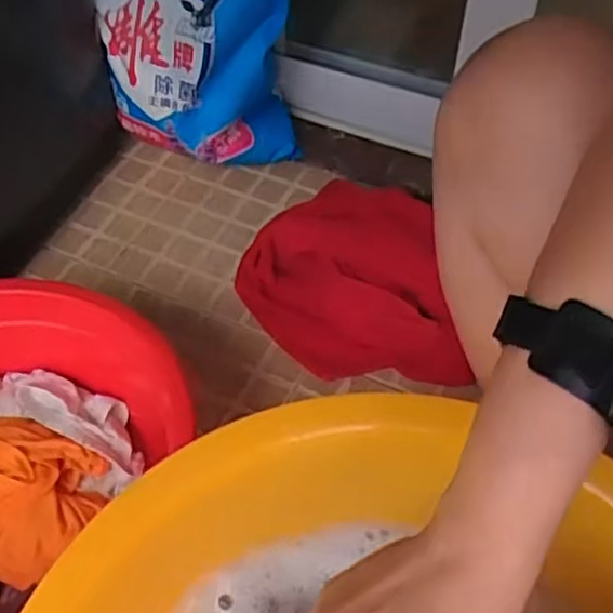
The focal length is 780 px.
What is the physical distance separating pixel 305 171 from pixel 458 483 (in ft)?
2.62

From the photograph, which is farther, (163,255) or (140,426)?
(163,255)

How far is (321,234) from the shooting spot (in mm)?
915

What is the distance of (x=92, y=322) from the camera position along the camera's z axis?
2.555 feet

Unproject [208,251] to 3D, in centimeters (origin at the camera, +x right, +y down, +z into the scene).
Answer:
(-12.9, -7.2, 101.0)

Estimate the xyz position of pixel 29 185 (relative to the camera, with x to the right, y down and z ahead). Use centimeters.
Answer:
(-42.0, -18.4, 115.5)

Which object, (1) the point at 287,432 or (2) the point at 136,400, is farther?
(2) the point at 136,400

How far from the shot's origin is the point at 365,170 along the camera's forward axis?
1.10m

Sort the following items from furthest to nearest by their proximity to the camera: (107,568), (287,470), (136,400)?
(136,400) > (287,470) > (107,568)

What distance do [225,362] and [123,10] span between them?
0.45 m

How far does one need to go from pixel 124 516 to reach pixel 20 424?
409mm

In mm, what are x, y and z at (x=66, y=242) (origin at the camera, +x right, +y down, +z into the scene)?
(-319, -85, 1016)

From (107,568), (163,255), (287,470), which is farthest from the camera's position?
(163,255)

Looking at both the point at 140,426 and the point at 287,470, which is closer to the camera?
the point at 287,470

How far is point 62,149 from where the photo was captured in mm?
1120

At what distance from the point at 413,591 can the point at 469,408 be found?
0.14 meters

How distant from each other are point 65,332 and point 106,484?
0.524 ft

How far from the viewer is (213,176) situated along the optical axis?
1.08 meters

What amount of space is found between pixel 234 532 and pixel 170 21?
68.1 centimetres

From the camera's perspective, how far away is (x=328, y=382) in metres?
0.89

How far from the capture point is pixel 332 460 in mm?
448

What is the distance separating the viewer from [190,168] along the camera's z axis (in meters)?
1.08

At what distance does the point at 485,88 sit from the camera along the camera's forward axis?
15.16 inches
